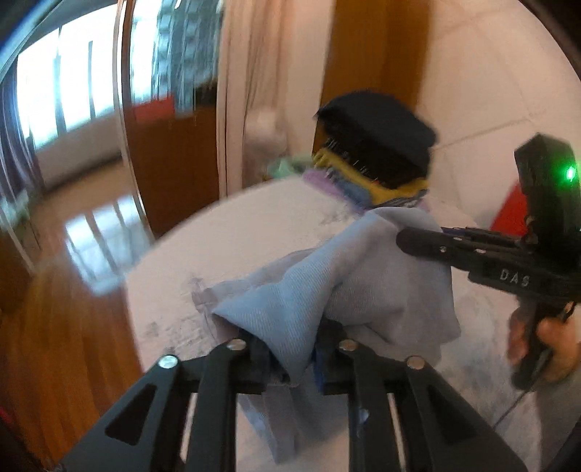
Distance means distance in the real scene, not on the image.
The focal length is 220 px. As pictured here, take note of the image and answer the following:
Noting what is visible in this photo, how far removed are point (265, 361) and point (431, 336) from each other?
150 mm

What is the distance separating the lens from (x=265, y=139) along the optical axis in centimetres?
115.2

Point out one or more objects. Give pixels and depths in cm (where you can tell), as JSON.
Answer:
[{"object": "polished wooden floor", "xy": [73, 290]}, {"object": "soft garment", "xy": [363, 283], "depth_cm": 12.7}]

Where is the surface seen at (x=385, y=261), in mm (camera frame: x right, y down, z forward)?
(63, 11, 138)

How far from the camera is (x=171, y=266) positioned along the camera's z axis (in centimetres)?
32.0

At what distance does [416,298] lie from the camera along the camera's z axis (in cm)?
14.3

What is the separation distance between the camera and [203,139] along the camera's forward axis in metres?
1.227

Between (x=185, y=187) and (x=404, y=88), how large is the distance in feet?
4.583

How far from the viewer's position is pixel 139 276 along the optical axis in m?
0.296

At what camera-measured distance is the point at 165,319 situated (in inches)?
10.01

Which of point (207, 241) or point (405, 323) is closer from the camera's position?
point (405, 323)

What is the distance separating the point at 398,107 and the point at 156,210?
4.950 feet

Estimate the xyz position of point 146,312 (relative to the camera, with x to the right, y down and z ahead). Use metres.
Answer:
(-0.200, 0.095, 0.256)

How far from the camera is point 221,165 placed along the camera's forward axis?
53.24 inches

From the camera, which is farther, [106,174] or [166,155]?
[106,174]

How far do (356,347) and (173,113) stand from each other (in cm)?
145.8

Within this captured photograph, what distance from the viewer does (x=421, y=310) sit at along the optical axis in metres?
0.144
